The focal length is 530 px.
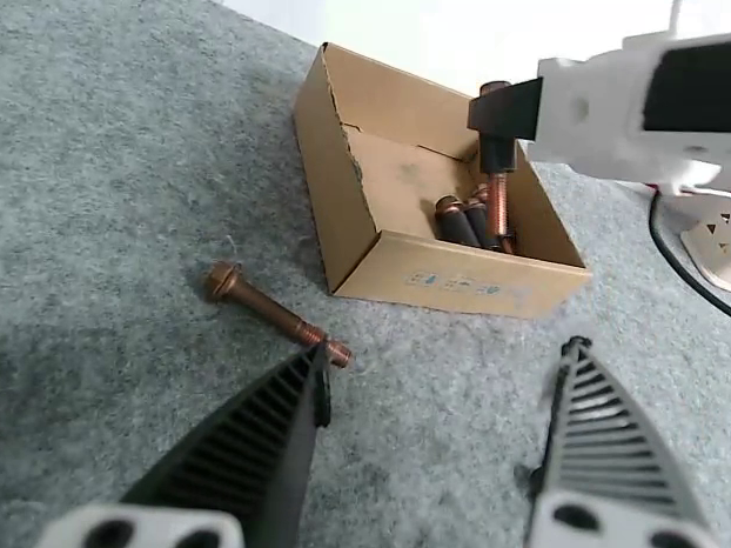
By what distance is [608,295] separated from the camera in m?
0.412

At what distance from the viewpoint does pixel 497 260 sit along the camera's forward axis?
0.893 ft

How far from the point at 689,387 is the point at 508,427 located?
0.647 ft

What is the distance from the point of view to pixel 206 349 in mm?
220

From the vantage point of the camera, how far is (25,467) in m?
0.166

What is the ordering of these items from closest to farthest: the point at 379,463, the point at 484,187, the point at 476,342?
the point at 379,463 < the point at 476,342 < the point at 484,187

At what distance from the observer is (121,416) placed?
0.620ft

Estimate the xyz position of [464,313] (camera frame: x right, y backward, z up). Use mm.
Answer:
(59, -315, -23)

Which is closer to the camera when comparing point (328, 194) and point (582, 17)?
point (328, 194)

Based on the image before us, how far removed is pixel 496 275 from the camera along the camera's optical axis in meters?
0.286

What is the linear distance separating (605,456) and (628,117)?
0.131 metres

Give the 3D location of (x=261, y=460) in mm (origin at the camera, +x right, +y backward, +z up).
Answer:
(-18, -93, -33)

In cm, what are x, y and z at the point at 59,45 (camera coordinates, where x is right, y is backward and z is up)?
(-16.4, -28.4, 12.2)

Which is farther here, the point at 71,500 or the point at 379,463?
the point at 379,463

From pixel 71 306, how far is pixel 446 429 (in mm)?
172

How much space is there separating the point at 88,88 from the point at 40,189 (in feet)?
0.253

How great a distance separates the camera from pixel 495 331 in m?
0.319

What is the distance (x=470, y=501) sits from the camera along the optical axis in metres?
0.239

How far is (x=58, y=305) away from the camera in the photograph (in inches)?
7.95

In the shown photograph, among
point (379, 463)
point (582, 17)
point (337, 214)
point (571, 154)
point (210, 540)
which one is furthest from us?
point (582, 17)

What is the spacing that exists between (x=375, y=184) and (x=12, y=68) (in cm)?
20.4

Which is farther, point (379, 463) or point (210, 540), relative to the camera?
point (379, 463)
